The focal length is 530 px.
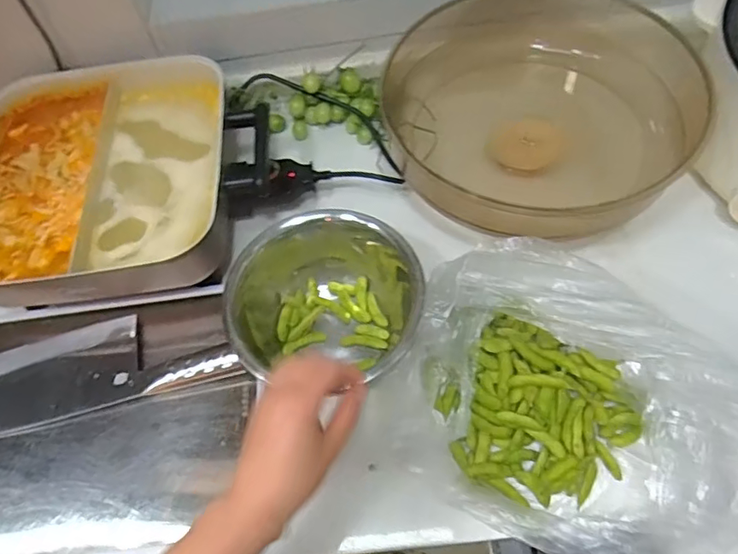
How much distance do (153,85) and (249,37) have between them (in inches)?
6.89

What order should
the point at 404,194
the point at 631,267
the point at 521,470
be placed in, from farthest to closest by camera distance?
the point at 404,194 → the point at 631,267 → the point at 521,470

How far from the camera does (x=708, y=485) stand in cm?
44.5

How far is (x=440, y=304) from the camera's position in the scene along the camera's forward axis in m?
0.491

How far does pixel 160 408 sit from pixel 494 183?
49.3cm

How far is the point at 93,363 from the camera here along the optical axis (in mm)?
567

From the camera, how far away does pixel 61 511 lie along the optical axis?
506 millimetres

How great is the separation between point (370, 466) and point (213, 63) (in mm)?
504

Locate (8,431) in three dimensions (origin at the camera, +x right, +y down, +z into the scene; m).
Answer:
(-0.376, 0.160, 0.541)

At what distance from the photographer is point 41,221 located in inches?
23.62

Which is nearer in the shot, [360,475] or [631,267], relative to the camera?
[360,475]

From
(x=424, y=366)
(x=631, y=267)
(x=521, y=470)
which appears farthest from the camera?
(x=631, y=267)

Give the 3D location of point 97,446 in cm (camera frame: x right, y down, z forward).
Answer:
(-27.4, 17.1, 52.8)

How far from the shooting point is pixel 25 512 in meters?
0.505

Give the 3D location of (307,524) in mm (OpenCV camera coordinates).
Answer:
(-58, 234, 501)

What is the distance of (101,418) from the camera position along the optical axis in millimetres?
539

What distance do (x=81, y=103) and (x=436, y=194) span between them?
18.80 inches

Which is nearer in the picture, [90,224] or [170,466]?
[170,466]

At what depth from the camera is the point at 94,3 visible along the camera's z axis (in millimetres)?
642

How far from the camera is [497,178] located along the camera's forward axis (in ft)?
2.343

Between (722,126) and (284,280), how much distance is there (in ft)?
1.656

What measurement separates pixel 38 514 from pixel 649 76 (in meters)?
0.851

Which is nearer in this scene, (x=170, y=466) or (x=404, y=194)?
(x=170, y=466)
